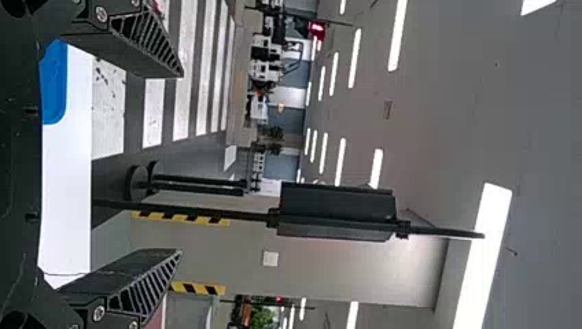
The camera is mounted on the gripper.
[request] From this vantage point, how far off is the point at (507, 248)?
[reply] Roughly 191.6 cm from the viewpoint.
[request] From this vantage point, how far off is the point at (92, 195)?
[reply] Roughly 184.4 cm from the viewpoint.
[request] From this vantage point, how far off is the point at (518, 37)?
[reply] Roughly 202.8 cm from the viewpoint.
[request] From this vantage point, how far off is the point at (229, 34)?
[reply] Roughly 568.3 cm from the viewpoint.
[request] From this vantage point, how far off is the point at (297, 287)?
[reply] Roughly 252.6 cm from the viewpoint.
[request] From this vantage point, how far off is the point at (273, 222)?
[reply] Roughly 167.4 cm from the viewpoint.
